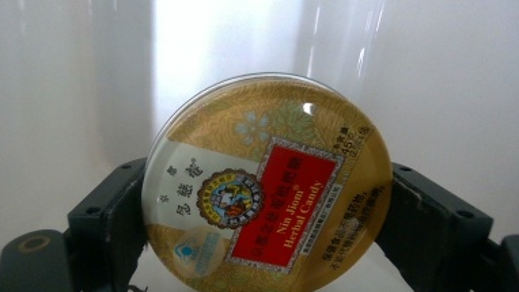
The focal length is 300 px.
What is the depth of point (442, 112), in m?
0.182
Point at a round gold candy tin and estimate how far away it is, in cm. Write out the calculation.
Pixel: (268, 184)
Edges: (143, 188), (390, 188)
Span in pixels = 390 - 143 = 247 px
True span ≈ 6.8 cm
Distance = focal length × true span / span in pixels = 300 × 6.8 / 247 = 8.3 cm
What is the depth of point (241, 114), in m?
0.071
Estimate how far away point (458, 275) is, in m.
0.068
